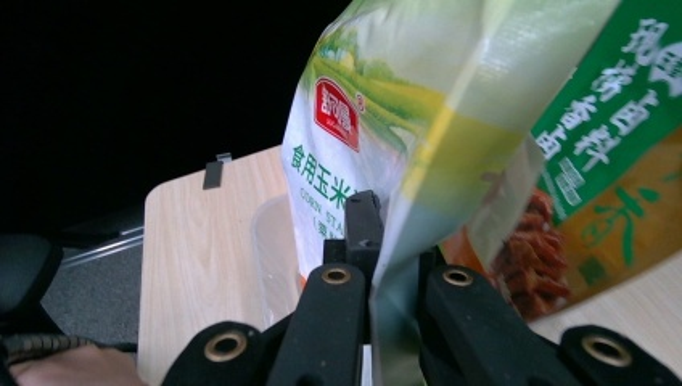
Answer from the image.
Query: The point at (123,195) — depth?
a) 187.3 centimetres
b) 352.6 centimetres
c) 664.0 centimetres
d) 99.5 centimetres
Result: d
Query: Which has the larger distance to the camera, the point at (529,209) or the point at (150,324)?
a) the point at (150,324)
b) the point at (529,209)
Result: a
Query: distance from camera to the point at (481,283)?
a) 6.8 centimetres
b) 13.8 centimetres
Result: a
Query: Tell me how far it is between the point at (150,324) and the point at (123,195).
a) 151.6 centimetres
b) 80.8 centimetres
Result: b
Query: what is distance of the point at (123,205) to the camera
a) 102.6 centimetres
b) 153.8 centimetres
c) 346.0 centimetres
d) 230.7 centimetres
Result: a
